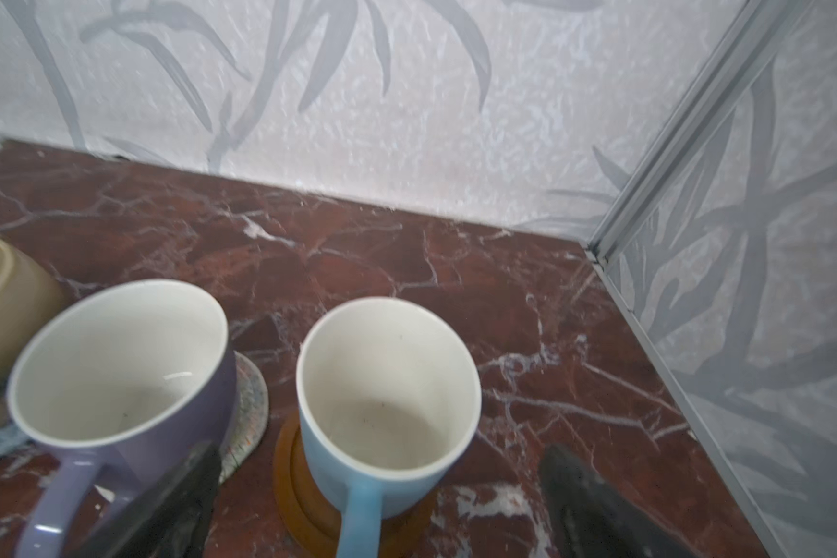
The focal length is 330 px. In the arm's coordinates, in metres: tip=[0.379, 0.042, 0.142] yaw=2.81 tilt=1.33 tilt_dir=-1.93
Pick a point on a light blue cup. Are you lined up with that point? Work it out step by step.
Light blue cup: at (388, 381)
Spot straight below the gripper: (357, 503)
Gap right in the image ≈ 0.022 m
Gap up in the image ≈ 0.078 m
Image right, in the arm's axes = (cos(yaw), sin(yaw)) = (cos(2.81), sin(2.81)) = (-0.946, 0.326)
Image up, in the arm's axes = (-sin(yaw), cos(yaw)) = (-0.326, -0.946)
Move = gap right · image right + gap up · image up = 0.022 · (-0.946, 0.326) + 0.078 · (-0.326, -0.946) = (-0.046, -0.067) m
Target = tip + move = (0.379, 0.042) + (-0.046, -0.067) = (0.333, -0.025) m
Distance to move = √((-0.046)² + (-0.067)²) = 0.081 m
Lined up (within 0.02 m)? 0.081 ≥ 0.02, so no
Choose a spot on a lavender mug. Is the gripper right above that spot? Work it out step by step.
Lavender mug: at (123, 388)
Spot straight below the gripper: (357, 503)
Gap right in the image ≈ -0.145 m
Gap up in the image ≈ 0.074 m
Image right, in the arm's axes = (cos(yaw), sin(yaw)) = (cos(2.81), sin(2.81)) = (-0.946, 0.326)
Image up, in the arm's axes = (-sin(yaw), cos(yaw)) = (-0.326, -0.946)
Move = gap right · image right + gap up · image up = -0.145 · (-0.946, 0.326) + 0.074 · (-0.326, -0.946) = (0.113, -0.117) m
Target = tip + move = (0.379, 0.042) + (0.113, -0.117) = (0.492, -0.075) m
Distance to move = √(0.113² + (-0.117)²) = 0.163 m
Lined up (within 0.02 m)? 0.163 ≥ 0.02, so no
